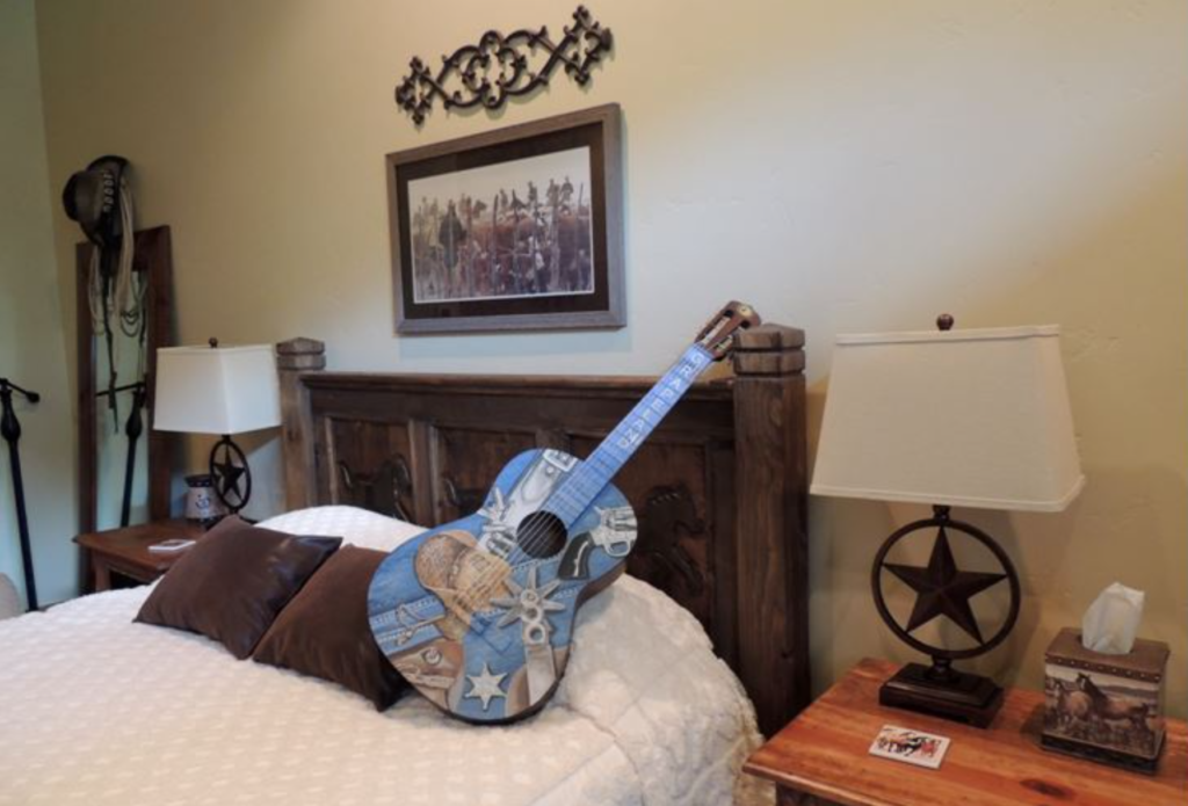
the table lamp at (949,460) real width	0.43 metres.
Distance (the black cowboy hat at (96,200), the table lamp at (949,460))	2.98 metres.
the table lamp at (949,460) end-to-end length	0.64 metres.
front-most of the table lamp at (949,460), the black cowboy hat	The table lamp.
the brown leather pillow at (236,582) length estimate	0.46 metres.
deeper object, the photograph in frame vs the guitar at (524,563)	The photograph in frame.
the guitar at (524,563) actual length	0.94 metres.
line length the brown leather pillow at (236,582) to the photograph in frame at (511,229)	0.99 metres.
